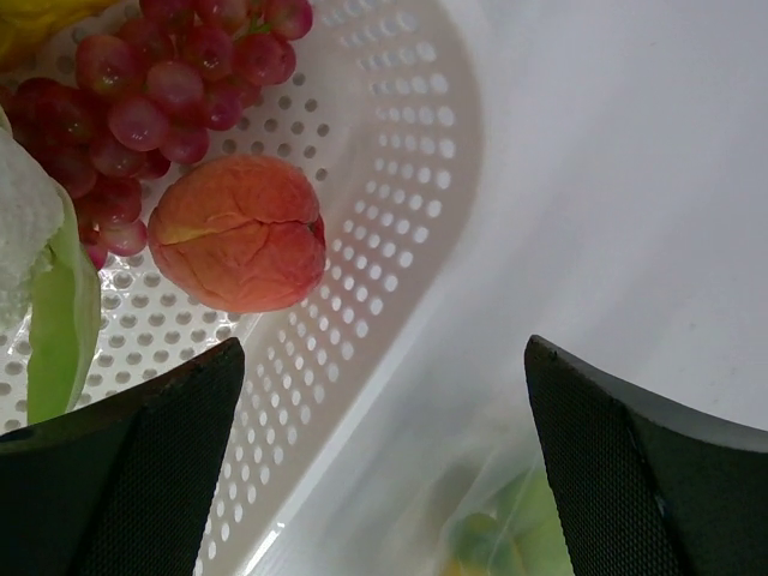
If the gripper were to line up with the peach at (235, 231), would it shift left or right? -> left
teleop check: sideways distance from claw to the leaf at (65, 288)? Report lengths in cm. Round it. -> 9 left
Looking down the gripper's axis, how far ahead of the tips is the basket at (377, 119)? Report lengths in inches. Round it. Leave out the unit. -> 4
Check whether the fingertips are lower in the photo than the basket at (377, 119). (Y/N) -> Y.
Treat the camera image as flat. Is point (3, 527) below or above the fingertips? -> Below.
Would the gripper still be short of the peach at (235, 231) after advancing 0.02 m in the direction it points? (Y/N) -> Y.
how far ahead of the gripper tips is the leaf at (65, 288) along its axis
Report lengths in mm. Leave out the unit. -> 7
